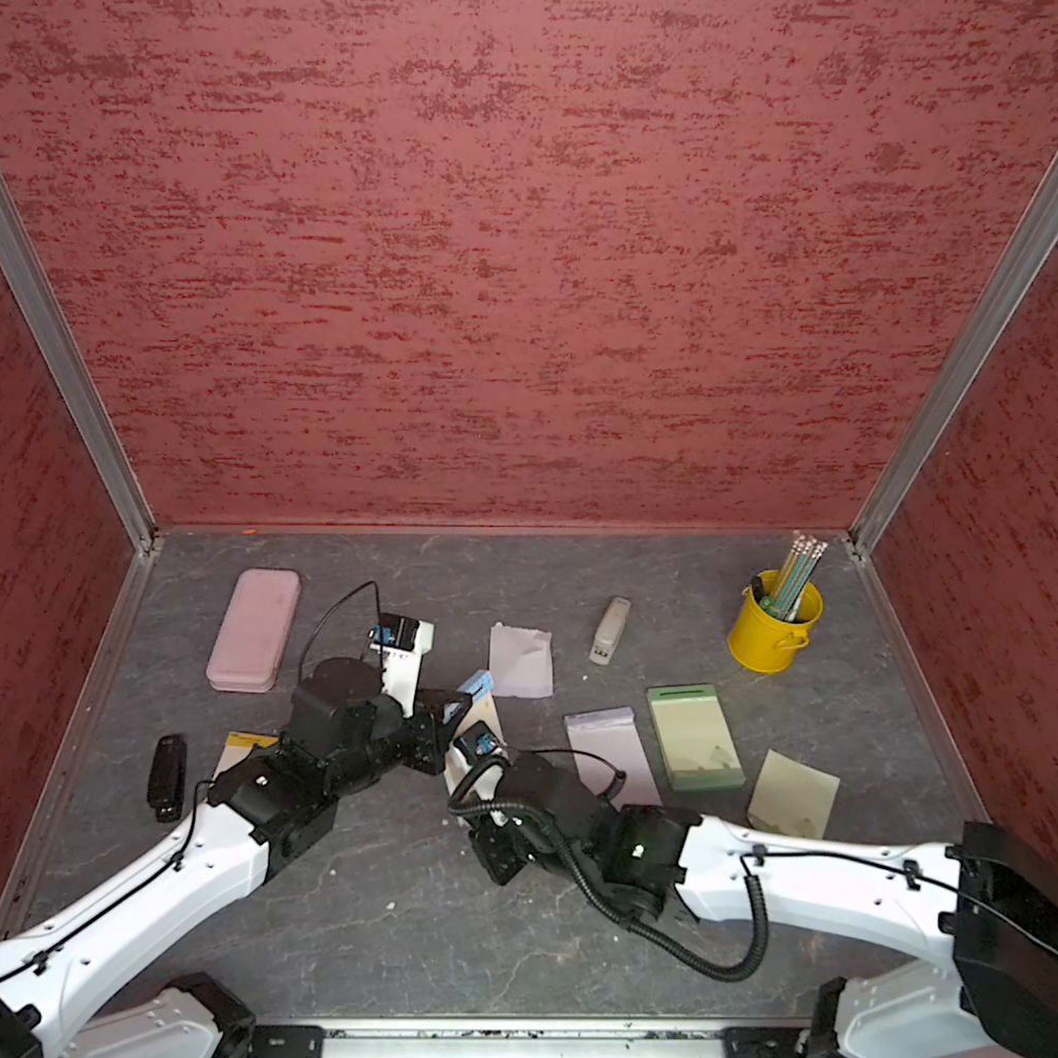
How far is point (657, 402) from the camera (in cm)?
107.5
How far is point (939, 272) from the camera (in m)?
0.935
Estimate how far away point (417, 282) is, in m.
0.933
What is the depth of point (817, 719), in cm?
102.5
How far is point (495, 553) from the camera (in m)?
1.208
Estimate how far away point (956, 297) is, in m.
0.964
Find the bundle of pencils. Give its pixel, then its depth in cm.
(802, 554), 97.9 cm
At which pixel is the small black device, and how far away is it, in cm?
(171, 756), 94.1 cm
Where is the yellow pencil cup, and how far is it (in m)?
(762, 642), 1.018 m
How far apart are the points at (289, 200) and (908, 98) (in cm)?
66.9
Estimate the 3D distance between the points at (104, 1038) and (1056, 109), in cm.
124.0
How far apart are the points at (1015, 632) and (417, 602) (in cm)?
78.8
